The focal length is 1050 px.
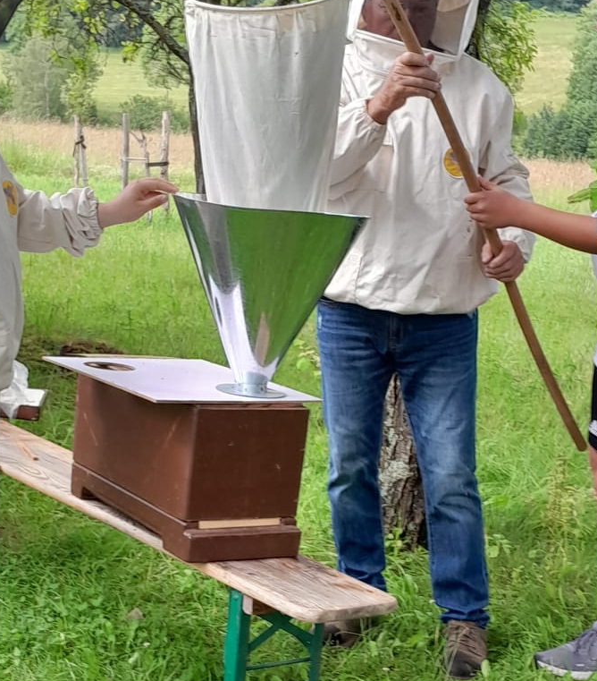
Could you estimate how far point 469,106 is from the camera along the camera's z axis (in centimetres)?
300

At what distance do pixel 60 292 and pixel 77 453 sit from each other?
5.81 metres

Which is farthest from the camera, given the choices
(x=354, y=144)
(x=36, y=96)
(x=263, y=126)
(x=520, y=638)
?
(x=36, y=96)

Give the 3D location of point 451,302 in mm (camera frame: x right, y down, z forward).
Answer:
(431, -108, 2977)

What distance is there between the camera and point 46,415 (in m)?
5.45

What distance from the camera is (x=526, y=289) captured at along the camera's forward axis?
31.3ft

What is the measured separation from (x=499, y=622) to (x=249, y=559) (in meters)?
1.20

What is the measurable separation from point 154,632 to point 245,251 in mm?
1447

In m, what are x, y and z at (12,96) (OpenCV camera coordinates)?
(-8.14, -6.96, 29.74)

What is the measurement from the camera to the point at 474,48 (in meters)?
4.13

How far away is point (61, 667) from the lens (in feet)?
9.98

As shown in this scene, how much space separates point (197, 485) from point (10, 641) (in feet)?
3.63

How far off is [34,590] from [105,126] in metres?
24.0

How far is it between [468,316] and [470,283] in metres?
0.12

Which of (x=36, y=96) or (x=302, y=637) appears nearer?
(x=302, y=637)

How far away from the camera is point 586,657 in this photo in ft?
10.2

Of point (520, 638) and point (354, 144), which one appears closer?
point (354, 144)

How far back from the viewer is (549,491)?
14.7 ft

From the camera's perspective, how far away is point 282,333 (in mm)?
2587

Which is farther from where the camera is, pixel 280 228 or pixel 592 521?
pixel 592 521

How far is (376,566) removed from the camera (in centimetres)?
323

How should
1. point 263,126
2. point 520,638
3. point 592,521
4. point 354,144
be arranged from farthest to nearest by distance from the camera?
point 592,521, point 520,638, point 354,144, point 263,126

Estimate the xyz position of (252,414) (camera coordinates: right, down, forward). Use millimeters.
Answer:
(-112, 180, 2548)
